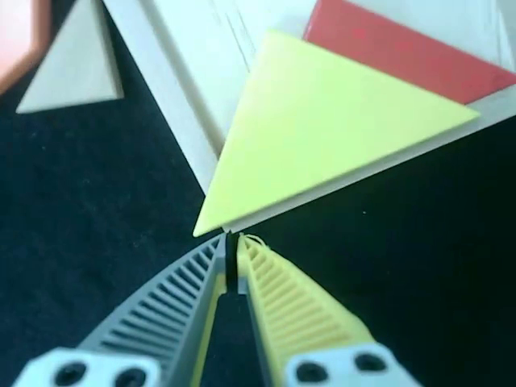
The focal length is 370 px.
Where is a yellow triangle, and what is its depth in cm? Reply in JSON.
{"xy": [322, 137], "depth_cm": 11.4}
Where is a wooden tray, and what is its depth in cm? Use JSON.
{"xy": [173, 106], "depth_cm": 12.0}
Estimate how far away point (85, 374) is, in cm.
6.8
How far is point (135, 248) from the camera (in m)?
0.141
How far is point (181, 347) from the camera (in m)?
0.079
